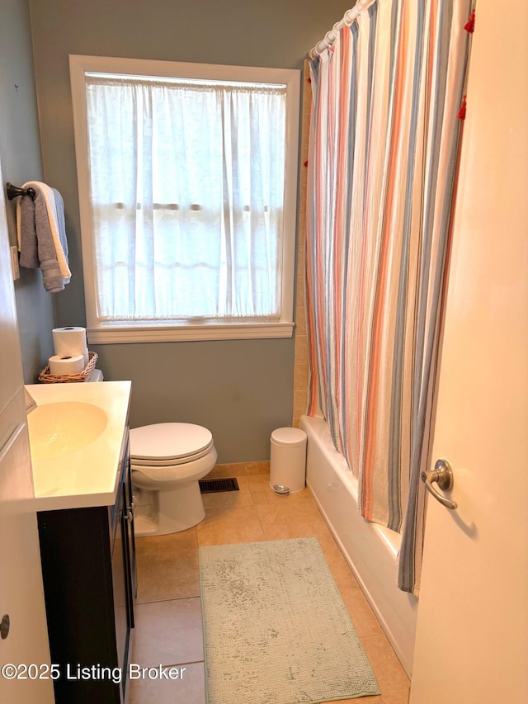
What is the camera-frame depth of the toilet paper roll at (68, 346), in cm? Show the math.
Edge pixels: (53, 343), (87, 343)
True size across the line of sight ≈ 14.6 cm
Apparent size = 87 − 53 = 34 px
Focal length ≈ 520 px
Depth = focal length × true size ÷ apparent size = 520 × 14.6 ÷ 34 = 223.3 cm
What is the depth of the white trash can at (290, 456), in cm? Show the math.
Edge pixels: (291, 427), (290, 493)
True size across the line of sight ≈ 36.6 cm
Apparent size = √((291 − 290)² + (493 − 427)²) = 66 px
Depth = focal length × true size ÷ apparent size = 520 × 36.6 ÷ 66 = 288.4 cm
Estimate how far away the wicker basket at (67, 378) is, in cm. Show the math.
Edge pixels: (37, 381), (96, 362)
True size across the line of sight ≈ 25.3 cm
Apparent size = √((96 − 37)² + (381 − 362)²) = 62 px
Depth = focal length × true size ÷ apparent size = 520 × 25.3 ÷ 62 = 212.2 cm
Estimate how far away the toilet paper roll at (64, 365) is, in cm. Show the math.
Edge pixels: (48, 365), (85, 364)
True size across the line of sight ≈ 15.6 cm
Apparent size = √((85 − 48)² + (365 − 364)²) = 37 px
Depth = focal length × true size ÷ apparent size = 520 × 15.6 ÷ 37 = 219.2 cm
